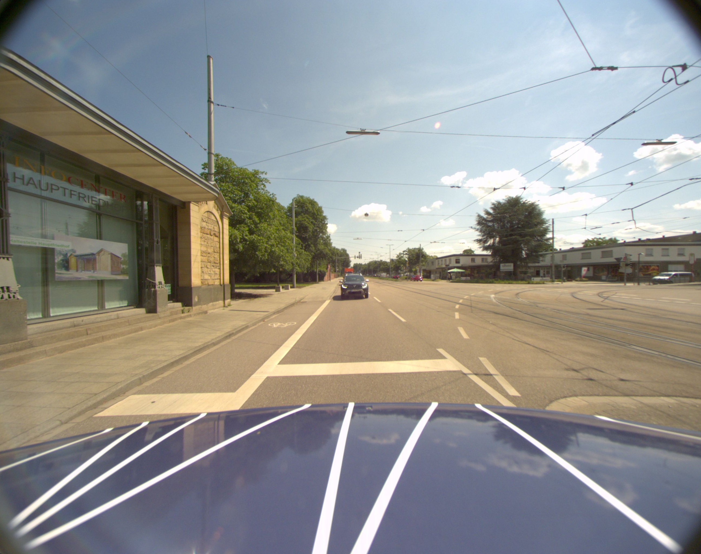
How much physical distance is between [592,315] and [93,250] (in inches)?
645

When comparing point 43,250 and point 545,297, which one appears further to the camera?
point 545,297

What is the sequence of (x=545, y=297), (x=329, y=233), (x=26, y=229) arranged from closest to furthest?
1. (x=26, y=229)
2. (x=545, y=297)
3. (x=329, y=233)

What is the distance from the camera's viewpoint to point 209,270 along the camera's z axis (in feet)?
33.9

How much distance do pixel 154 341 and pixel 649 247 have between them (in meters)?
71.2

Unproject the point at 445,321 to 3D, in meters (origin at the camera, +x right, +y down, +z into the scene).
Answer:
(3.22, 1.44, 8.51)

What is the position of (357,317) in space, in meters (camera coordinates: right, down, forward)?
(0.23, 1.48, 9.67)

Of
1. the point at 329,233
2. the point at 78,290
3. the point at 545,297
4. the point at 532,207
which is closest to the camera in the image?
the point at 78,290

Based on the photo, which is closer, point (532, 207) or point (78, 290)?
point (78, 290)

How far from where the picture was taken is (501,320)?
8795 millimetres

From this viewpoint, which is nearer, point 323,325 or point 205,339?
point 205,339

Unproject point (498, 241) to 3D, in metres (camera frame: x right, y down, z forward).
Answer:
(30.61, -8.04, 51.60)

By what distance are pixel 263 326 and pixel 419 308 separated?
22.6ft

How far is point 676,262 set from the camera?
4521 cm

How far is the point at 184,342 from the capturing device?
613cm

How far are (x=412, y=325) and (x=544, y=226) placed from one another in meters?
58.4

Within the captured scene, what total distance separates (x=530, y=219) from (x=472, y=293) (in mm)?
41214

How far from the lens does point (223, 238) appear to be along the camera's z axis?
11391 mm

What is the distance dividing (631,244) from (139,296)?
68819 mm

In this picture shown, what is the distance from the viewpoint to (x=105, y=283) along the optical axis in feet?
21.0

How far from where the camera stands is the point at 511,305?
12824 millimetres

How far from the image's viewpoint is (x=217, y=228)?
433 inches

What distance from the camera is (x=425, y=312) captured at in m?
10.4
